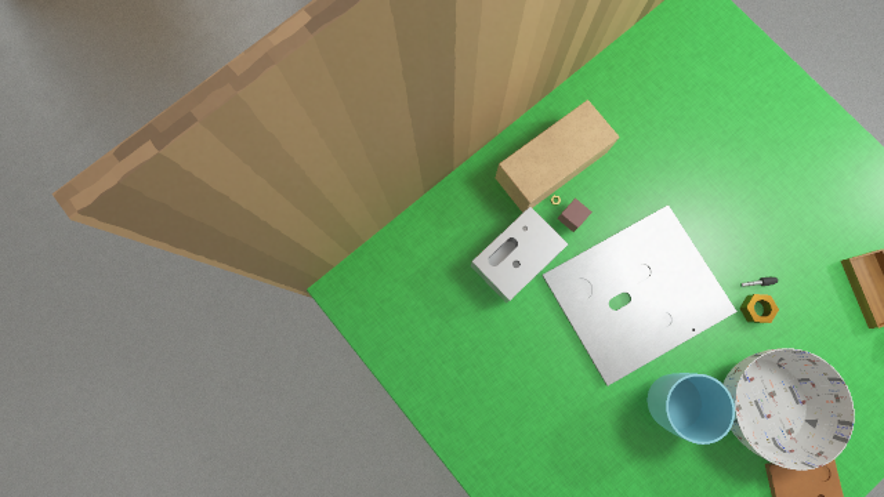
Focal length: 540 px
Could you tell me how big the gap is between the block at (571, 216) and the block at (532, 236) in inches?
1.1
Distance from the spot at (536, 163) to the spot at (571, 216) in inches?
3.6
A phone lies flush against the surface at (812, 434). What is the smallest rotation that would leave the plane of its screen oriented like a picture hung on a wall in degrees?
19
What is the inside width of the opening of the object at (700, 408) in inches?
3.1
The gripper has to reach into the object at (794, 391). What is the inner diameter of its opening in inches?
5.7
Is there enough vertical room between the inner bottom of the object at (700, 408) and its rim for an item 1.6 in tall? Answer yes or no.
yes
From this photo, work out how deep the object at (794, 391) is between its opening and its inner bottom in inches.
2.7
